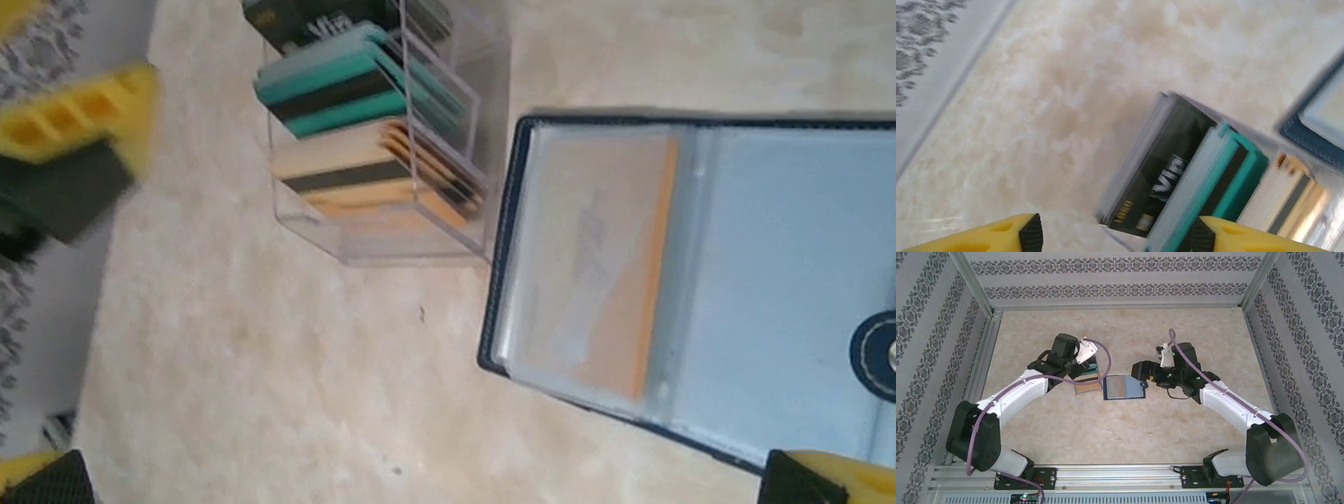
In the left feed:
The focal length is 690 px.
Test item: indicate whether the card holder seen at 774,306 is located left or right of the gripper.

right

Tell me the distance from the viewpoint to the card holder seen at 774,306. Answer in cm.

19.6

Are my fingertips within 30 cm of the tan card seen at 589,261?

Yes

